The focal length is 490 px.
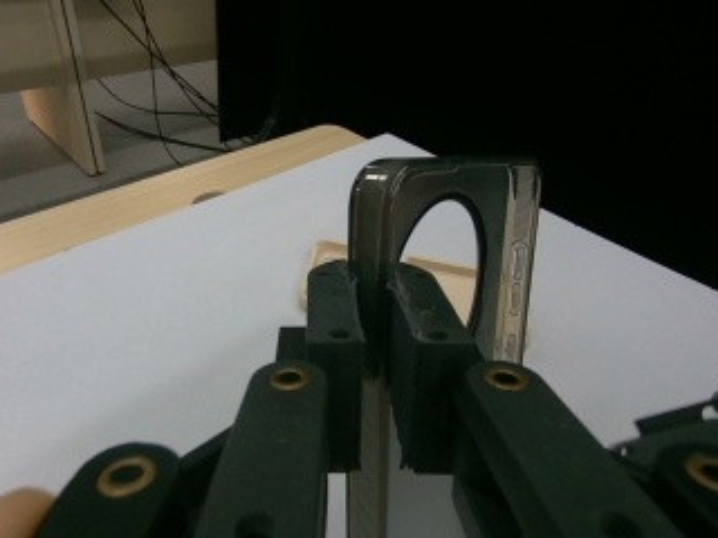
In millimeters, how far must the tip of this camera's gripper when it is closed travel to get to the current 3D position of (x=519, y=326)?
50

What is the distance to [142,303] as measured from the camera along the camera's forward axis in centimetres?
33.6

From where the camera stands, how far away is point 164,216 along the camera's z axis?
421 millimetres

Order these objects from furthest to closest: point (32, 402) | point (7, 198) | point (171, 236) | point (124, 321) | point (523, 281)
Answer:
point (7, 198), point (171, 236), point (124, 321), point (32, 402), point (523, 281)

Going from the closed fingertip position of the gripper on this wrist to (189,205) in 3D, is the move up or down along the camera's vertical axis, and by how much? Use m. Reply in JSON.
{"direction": "up", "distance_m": 0.071}

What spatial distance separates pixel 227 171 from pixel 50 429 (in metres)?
0.342

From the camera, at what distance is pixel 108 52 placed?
1458mm

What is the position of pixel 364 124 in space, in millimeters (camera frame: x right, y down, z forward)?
(14, -399, 1348)

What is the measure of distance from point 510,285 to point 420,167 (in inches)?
1.88

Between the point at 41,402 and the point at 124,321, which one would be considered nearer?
the point at 41,402

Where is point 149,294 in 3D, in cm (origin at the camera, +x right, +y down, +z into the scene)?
(-15.3, 1.9, 34.5)

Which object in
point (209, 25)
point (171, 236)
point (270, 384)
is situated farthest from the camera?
point (209, 25)

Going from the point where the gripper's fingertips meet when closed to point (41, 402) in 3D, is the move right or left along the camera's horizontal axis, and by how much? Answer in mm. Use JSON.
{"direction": "left", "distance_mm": 184}

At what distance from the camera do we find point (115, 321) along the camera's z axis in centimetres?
32.0

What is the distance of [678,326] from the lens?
40.0 cm

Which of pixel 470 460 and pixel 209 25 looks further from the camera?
pixel 209 25

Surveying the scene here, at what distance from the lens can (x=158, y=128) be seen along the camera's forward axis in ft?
6.355

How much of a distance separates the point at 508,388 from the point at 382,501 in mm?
66

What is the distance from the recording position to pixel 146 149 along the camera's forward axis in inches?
71.23

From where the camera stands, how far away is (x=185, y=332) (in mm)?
322

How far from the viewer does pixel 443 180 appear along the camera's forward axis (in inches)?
4.24

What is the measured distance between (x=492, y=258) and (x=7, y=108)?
96.38 inches

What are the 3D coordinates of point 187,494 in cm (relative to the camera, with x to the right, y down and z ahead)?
(-2.1, 2.8, 5.9)

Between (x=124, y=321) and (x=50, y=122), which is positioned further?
(x=50, y=122)

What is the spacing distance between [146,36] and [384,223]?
66.42 inches

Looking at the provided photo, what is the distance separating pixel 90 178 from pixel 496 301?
1807 millimetres

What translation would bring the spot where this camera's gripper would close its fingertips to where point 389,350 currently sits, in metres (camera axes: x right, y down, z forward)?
(0.004, 0.009, -0.013)
